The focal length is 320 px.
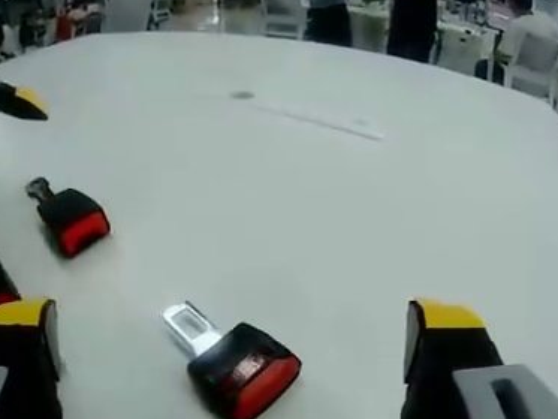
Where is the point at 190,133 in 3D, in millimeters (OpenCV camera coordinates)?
(-125, -108, 430)

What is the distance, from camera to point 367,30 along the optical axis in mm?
2724

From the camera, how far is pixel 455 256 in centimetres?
26.1

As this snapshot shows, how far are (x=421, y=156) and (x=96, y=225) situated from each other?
40.1 centimetres

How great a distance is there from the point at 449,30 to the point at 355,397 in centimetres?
316.4

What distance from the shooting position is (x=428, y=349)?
8.2 centimetres

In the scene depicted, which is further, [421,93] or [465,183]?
[421,93]

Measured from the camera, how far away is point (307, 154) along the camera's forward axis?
0.395 m

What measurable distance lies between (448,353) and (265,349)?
111 millimetres

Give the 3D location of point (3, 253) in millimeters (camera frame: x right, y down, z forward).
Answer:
(-260, 54, 218)

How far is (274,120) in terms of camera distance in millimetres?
478

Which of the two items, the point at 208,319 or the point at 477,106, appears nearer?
the point at 208,319

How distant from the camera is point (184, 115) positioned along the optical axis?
1.590 ft

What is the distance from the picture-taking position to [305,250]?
26.6cm

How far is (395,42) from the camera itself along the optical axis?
2.236m

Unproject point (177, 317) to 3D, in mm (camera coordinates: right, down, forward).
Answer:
(-68, 78, 204)

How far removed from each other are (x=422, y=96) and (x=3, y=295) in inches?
30.30

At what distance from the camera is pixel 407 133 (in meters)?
0.461

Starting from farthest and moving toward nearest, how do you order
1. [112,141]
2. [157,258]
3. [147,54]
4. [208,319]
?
[147,54] → [112,141] → [157,258] → [208,319]

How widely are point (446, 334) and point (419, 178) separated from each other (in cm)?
30.9

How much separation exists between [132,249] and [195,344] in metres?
0.110

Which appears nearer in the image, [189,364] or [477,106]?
[189,364]

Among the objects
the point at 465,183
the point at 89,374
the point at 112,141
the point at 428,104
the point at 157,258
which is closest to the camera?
the point at 89,374
